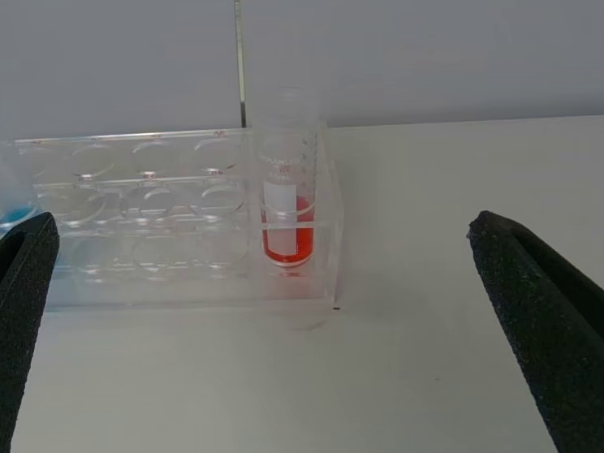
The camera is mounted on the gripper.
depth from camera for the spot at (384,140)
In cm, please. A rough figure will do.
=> ~45 cm
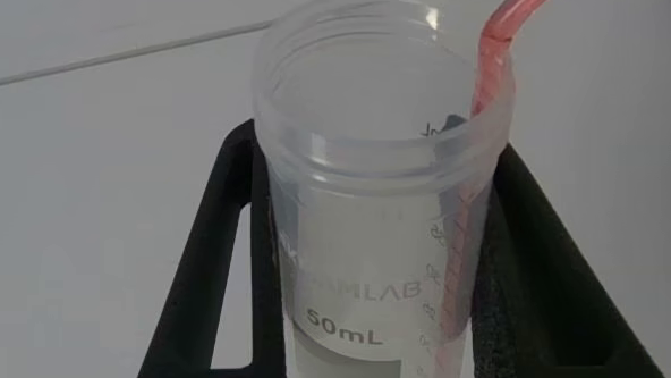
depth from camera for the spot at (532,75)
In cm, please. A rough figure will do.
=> ~36 cm
